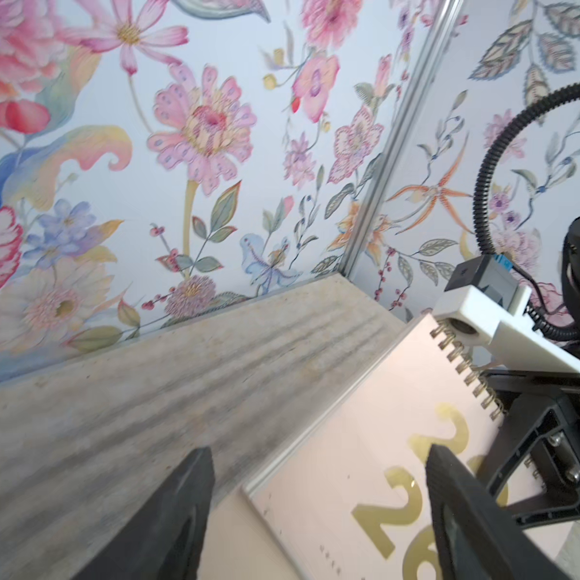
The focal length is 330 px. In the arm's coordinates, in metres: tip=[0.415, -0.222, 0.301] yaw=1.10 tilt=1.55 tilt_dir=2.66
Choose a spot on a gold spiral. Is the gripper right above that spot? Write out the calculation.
Gold spiral: pixel (465, 371)
Spot straight below the gripper: below the image
Offset right in the image ~ 0.091 m
Offset up in the image ~ 0.082 m
Image right, in the arm's axes = (cos(yaw), sin(yaw)) = (cos(1.10), sin(1.10)) = (0.454, 0.891)
Image up, in the arm's axes = (-sin(yaw), cos(yaw)) = (-0.891, 0.454)
Move = offset right * image right + offset up * image up = 0.091 * (0.454, 0.891) + 0.082 * (-0.891, 0.454) = (-0.032, 0.118) m
Target = tip + move = (0.415, -0.222) + (-0.032, 0.118) = (0.383, -0.104) m
Length of the move = sqrt((-0.032)**2 + 0.118**2) = 0.122 m
Lined up (within 0.02 m)? 0.122 >= 0.02, so no
